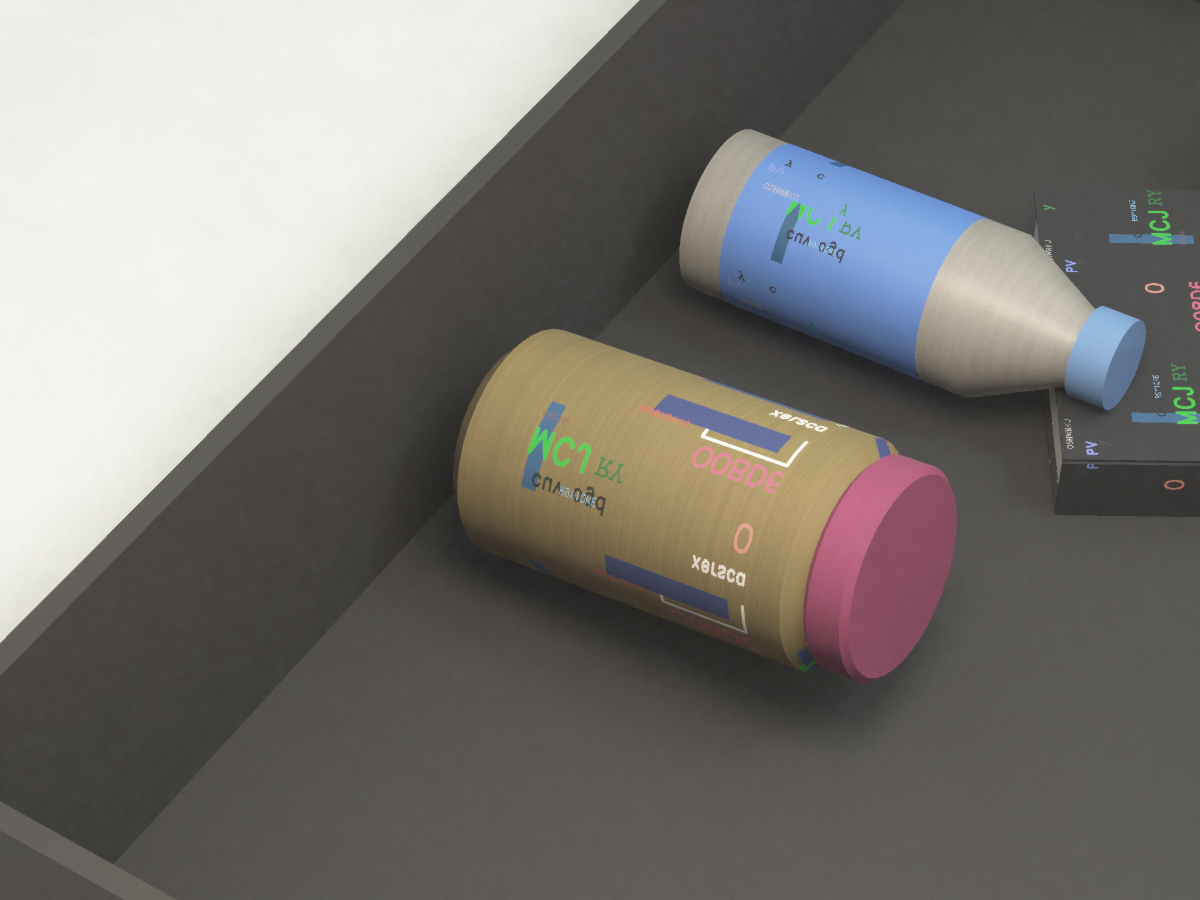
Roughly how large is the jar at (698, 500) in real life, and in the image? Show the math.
Real size ≈ 15.0 cm
Edge pixels: (466, 413), (941, 591)
Size in the image = sqrt((941 - 466)^2 + (591 - 413)^2) = 507 px
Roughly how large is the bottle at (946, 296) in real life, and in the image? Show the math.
Real size ≈ 15.2 cm
Edge pixels: (692, 198), (1136, 369)
Size in the image = sqrt((1136 - 692)^2 + (369 - 198)^2) = 476 px
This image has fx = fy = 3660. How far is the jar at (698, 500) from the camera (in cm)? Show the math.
Depth = focal length * real size / size in the image = 3660 * 15.0 / 507 = 108.3 cm
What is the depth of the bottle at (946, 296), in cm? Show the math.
Depth = focal length * real size / size in the image = 3660 * 15.2 / 476 = 116.9 cm
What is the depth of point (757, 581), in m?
1.042
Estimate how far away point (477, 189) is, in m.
1.085
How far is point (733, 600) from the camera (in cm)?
104.9
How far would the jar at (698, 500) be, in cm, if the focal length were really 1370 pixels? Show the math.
Depth = focal length * real size / size in the image = 1370 * 15.0 / 507 = 40.5 cm
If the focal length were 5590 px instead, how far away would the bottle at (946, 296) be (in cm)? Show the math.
Depth = focal length * real size / size in the image = 5590 * 15.2 / 476 = 178.5 cm
